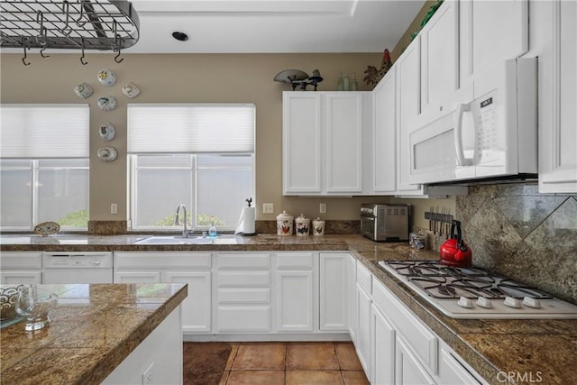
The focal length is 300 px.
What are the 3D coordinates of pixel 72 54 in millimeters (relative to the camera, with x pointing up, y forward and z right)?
(1511, 3330, -2365)

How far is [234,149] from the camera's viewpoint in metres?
3.30

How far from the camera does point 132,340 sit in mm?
874

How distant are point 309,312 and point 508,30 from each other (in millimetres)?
2340

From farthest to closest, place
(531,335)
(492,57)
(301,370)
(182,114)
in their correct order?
(182,114) > (301,370) > (492,57) > (531,335)

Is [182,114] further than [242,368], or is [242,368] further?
[182,114]

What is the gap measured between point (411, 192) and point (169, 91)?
8.97ft

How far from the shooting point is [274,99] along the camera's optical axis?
333 cm

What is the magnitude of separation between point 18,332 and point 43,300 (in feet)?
0.69

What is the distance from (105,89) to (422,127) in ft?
10.8

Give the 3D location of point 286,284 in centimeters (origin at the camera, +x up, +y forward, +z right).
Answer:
(-80, 266, -2)

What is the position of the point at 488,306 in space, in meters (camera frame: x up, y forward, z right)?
(-0.40, 1.07, 0.70)

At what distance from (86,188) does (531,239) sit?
391 centimetres

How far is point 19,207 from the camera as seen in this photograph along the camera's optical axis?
336cm

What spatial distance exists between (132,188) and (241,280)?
172cm

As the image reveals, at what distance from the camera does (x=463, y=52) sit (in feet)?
4.51

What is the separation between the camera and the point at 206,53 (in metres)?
3.33

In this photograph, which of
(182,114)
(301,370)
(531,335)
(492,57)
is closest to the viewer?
(531,335)

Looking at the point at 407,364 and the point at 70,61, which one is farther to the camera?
the point at 70,61

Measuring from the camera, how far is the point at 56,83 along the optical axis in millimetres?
3346

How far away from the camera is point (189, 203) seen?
3.36 m

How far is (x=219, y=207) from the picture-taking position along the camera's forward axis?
11.0 ft

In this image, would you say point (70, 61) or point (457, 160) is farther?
point (70, 61)
